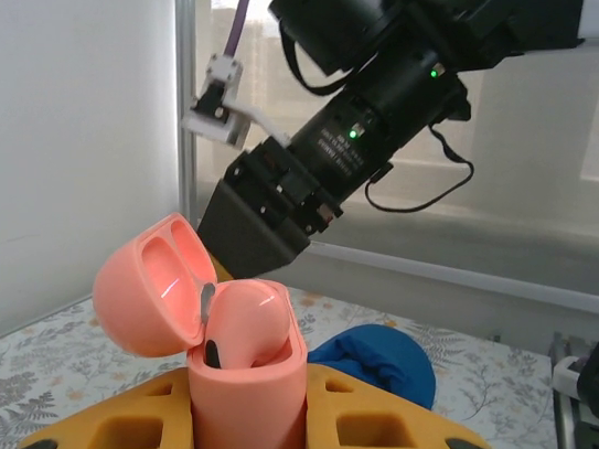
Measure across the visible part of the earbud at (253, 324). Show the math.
Physical span ≈ 1.5 cm
Endpoints: (206, 324), (289, 324)
Span in the image = 289 − 206 = 83 px
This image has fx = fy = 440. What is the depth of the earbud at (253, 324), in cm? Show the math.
Distance = focal length × physical span / span in the image = 440 × 1.5 / 83 = 8.0 cm
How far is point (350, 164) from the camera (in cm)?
26.0
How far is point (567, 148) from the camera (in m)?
0.663
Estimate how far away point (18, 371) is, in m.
0.579
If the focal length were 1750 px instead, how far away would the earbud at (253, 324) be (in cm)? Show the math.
Distance = focal length × physical span / span in the image = 1750 × 1.5 / 83 = 31.6 cm
